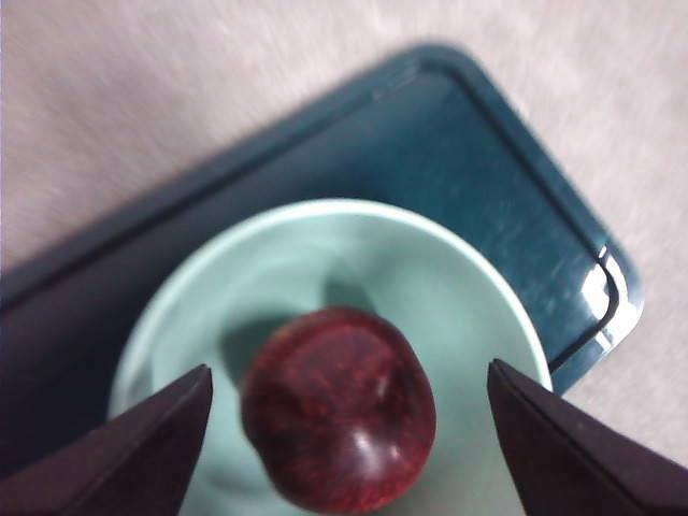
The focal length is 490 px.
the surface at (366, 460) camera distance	5.1 in
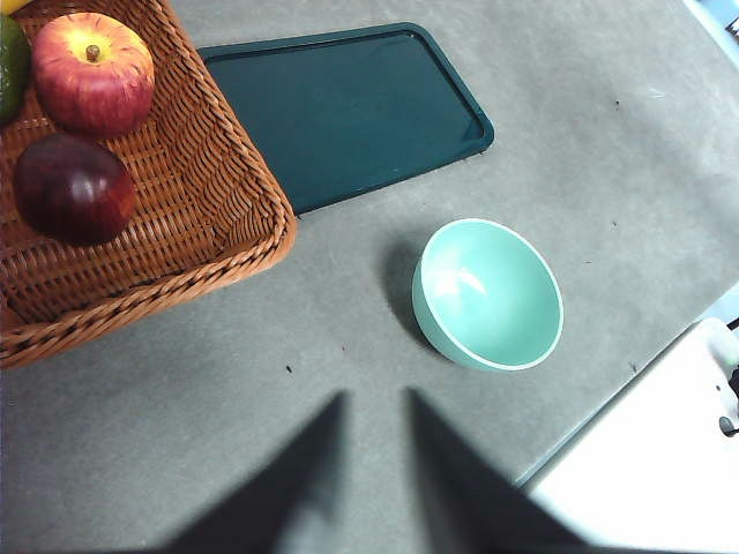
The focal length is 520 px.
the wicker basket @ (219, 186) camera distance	14.0 in
